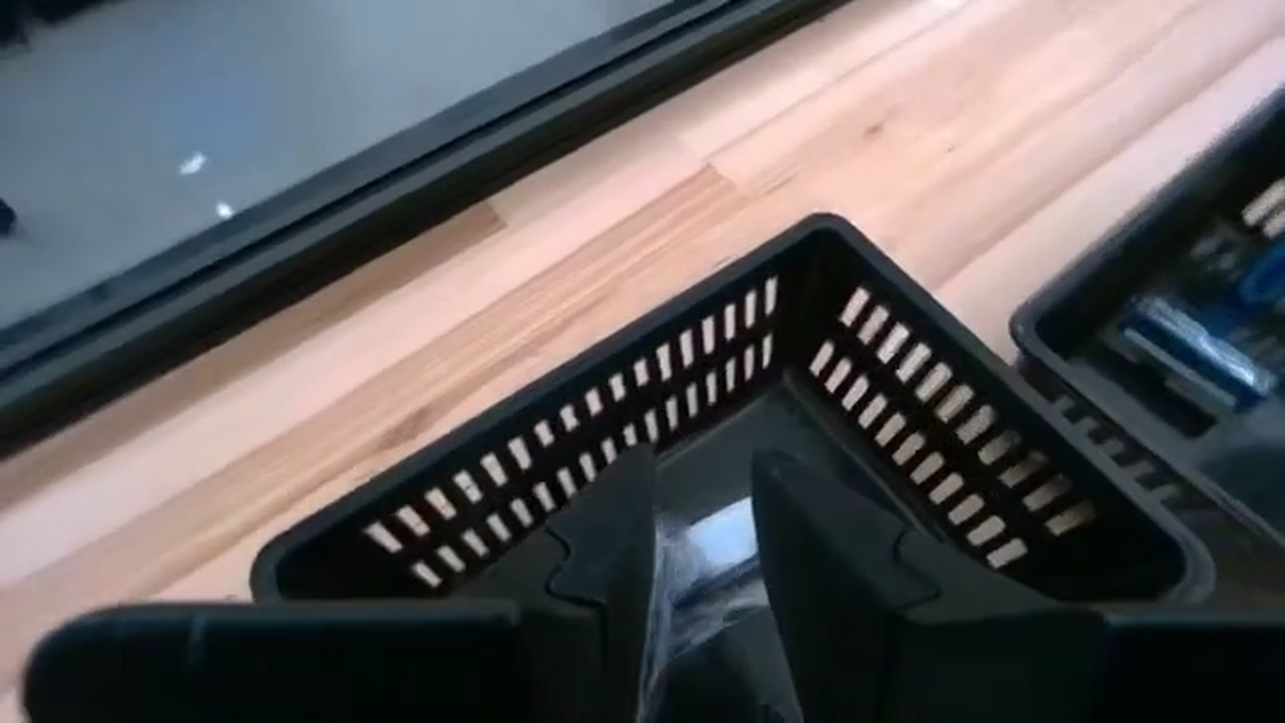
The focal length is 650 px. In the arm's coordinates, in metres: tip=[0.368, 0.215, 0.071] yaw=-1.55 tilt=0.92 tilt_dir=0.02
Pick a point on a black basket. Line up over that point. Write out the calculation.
Black basket: pixel (806, 358)
Spot straight below the gripper: (687, 588)
Offset right in the image ≈ 0.037 m
Offset up in the image ≈ 0.065 m
Image right, in the arm's axes = (cos(yaw), sin(yaw)) = (cos(-1.55), sin(-1.55)) = (0.021, -1.000)
Image up, in the arm's axes = (-sin(yaw), cos(yaw)) = (1.000, 0.021)
Move = offset right * image right + offset up * image up = 0.037 * (0.021, -1.000) + 0.065 * (1.000, 0.021) = (0.066, -0.036) m
Target = tip + move = (0.368, 0.215) + (0.066, -0.036) = (0.434, 0.179) m
Length of the move = sqrt(0.066^2 + (-0.036)^2) = 0.075 m
Already lined up (within 0.02 m)? 0.075 >= 0.02, so no
